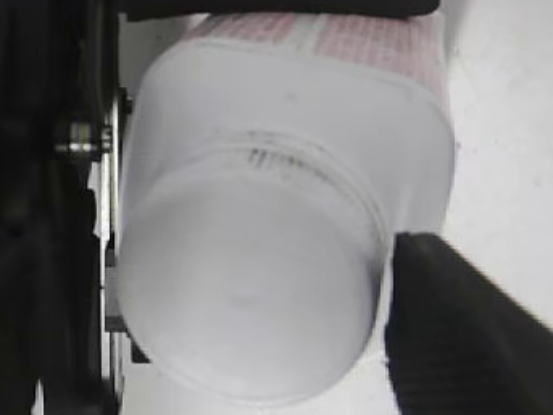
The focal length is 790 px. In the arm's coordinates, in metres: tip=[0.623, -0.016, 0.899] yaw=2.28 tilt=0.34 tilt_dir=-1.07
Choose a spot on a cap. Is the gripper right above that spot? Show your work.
Cap: at (244, 289)
Spot straight below the gripper: (215, 296)
Error right in the image ~ 0.007 m
Error up in the image ~ 0.006 m
Image right, in the arm's axes = (cos(yaw), sin(yaw)) = (cos(2.28), sin(2.28)) = (-0.651, 0.759)
Image up, in the arm's axes = (-sin(yaw), cos(yaw)) = (-0.759, -0.651)
Move = error right * image right + error up * image up = 0.007 * (-0.651, 0.759) + 0.006 * (-0.759, -0.651) = (-0.009, 0.001) m
Target = tip + move = (0.623, -0.016) + (-0.009, 0.001) = (0.614, -0.015) m
Length of the move = sqrt((-0.009)**2 + 0.001**2) = 0.009 m
Lined up (within 0.02 m)? 0.009 < 0.02, so yes
